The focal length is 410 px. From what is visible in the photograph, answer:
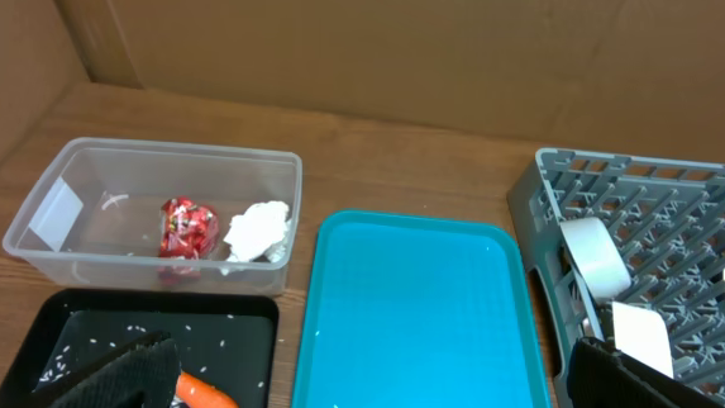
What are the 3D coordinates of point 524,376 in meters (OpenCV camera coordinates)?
(0.205, 0.218, 0.509)

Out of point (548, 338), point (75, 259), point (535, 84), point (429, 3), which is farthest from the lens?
point (535, 84)

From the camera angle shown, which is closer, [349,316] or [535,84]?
[349,316]

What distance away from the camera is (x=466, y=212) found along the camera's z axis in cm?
67.5

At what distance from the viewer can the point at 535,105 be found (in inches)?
29.28

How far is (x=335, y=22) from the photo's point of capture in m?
0.662

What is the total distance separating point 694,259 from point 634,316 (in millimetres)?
247

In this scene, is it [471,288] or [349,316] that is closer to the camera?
[349,316]

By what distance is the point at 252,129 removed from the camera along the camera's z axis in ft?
2.454

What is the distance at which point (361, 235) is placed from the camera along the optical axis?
2.040ft

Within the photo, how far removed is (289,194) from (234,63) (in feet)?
0.953

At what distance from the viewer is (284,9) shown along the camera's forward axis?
65.8cm

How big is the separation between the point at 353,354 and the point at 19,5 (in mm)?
747

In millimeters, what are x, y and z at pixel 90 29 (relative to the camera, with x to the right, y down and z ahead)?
(-479, -307, 734)

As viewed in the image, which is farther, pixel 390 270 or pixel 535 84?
pixel 535 84

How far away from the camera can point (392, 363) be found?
1.663 feet

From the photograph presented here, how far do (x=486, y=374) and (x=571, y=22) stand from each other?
0.532 metres

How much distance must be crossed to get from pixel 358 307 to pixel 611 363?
0.486 meters

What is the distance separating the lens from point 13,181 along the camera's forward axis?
63.0 cm

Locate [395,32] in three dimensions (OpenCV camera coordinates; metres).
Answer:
(0.053, -0.277, 0.663)

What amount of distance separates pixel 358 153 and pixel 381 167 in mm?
50

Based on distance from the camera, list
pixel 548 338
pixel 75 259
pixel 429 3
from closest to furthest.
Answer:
pixel 75 259 → pixel 548 338 → pixel 429 3

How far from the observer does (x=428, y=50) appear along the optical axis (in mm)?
682
